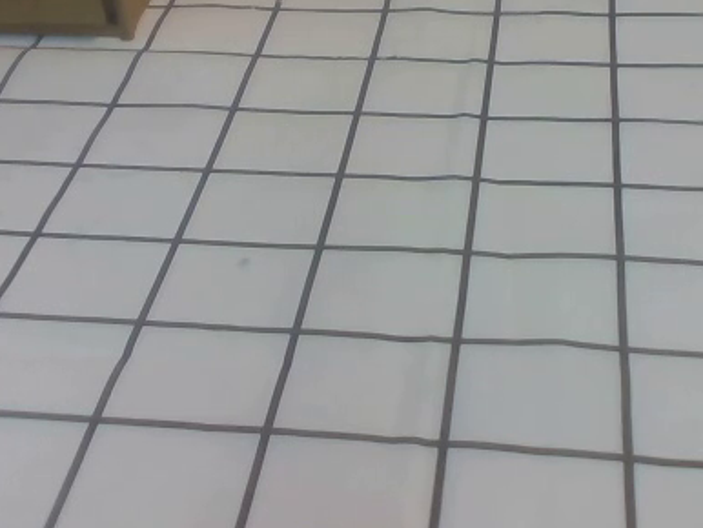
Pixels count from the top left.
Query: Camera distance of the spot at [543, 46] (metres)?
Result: The distance between the lens and the spot at [543, 46] is 0.438m.
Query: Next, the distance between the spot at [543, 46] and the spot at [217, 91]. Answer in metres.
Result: A straight line from the spot at [543, 46] to the spot at [217, 91] would be 0.130m long.
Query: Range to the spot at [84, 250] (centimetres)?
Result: The estimated depth of the spot at [84, 250] from the camera is 36.1cm.
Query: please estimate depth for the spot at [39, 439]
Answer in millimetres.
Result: The range from the camera to the spot at [39, 439] is 301mm.
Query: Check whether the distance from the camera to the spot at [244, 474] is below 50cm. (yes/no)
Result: yes
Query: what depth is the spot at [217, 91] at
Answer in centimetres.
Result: Measured from the camera, the spot at [217, 91] is 42.8cm away.
